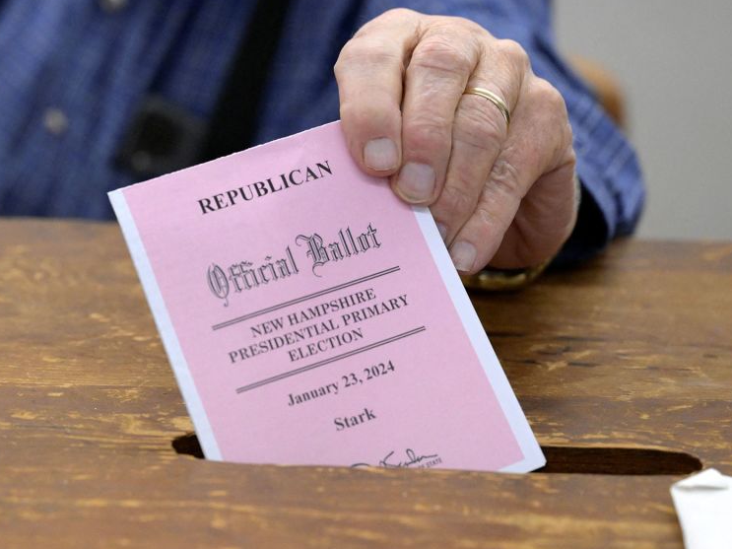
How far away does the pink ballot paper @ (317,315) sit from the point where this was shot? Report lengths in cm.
Close to 57.4 centimetres.

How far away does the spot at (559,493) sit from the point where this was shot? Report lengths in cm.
Close to 55.9 centimetres.

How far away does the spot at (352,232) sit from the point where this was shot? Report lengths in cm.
Close to 58.4 centimetres.

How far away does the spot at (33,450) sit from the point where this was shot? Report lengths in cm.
Close to 58.4 centimetres.

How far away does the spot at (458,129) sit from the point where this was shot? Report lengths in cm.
Close to 61.0 centimetres.

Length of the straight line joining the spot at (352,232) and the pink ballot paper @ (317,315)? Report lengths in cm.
It's about 3.2 centimetres.

